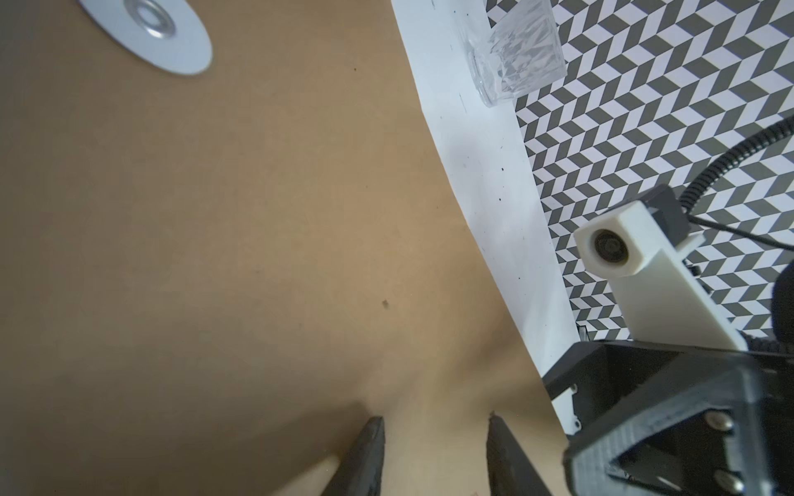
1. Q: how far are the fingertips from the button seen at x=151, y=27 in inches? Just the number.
5.3
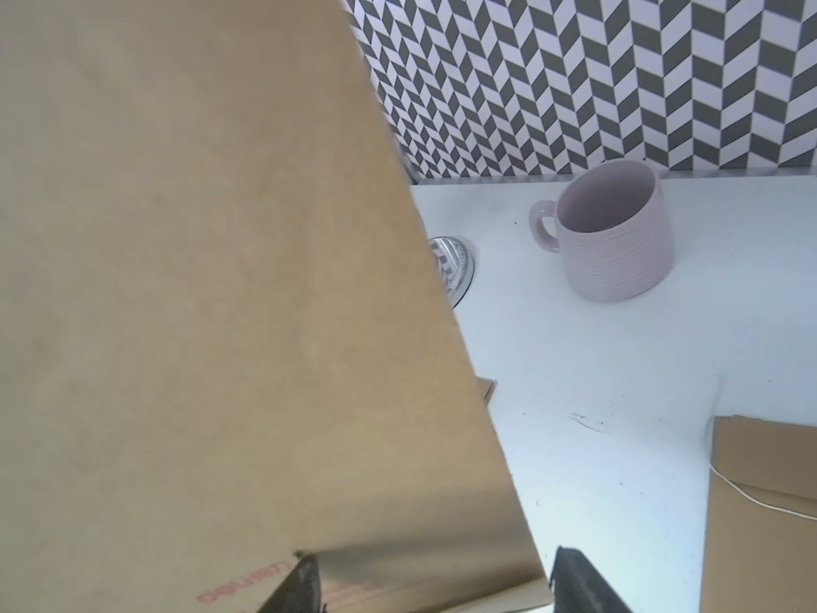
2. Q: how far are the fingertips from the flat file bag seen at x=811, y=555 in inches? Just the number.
11.1
